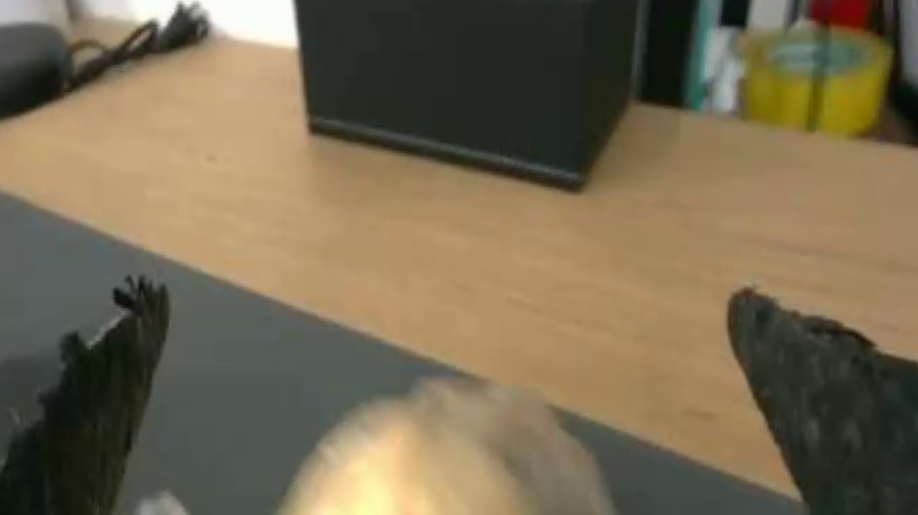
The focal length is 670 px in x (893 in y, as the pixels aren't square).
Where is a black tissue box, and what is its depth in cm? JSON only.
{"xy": [466, 54], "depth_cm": 40.9}
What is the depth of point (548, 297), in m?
0.33
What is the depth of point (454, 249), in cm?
36.6
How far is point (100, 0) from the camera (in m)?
0.76
